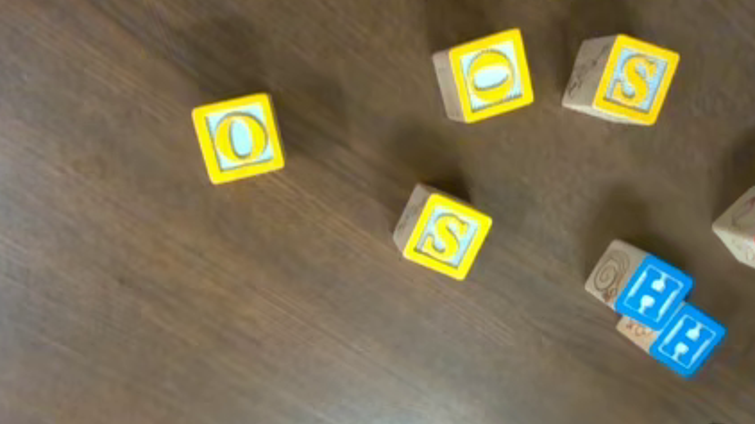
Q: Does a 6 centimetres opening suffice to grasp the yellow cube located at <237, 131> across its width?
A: yes
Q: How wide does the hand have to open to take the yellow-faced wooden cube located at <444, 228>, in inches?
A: Probably around 1.4 inches.
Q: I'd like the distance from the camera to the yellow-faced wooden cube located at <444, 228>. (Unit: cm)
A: I'd say 25.0 centimetres.
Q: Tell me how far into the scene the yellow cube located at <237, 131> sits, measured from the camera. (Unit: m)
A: Estimated at 0.229 metres.
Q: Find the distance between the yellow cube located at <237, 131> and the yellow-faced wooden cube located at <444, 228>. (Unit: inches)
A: About 3.7 inches, straight-line.
